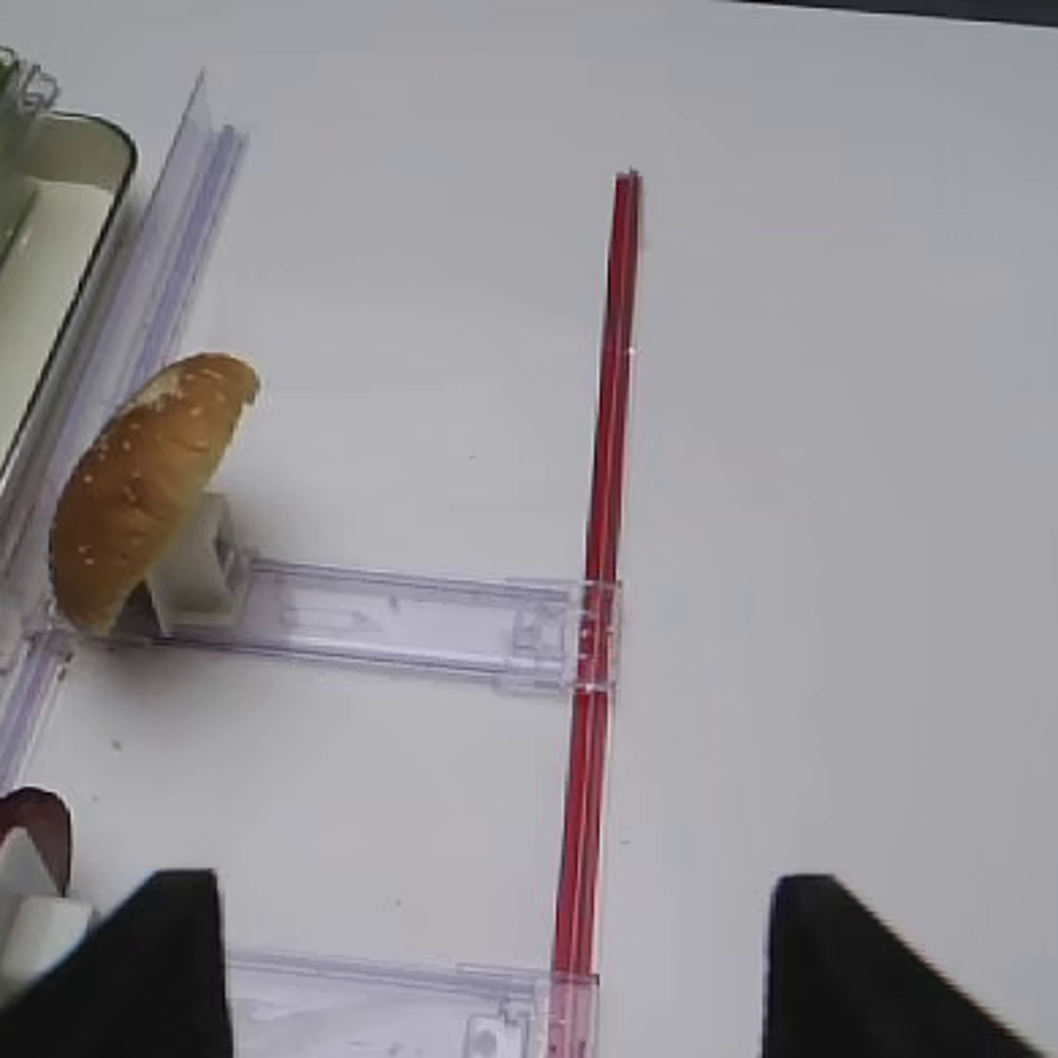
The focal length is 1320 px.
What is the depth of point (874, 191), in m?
0.537
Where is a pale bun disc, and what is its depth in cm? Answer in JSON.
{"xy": [131, 489], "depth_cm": 34.0}
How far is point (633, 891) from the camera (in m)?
0.359
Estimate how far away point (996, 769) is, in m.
0.385
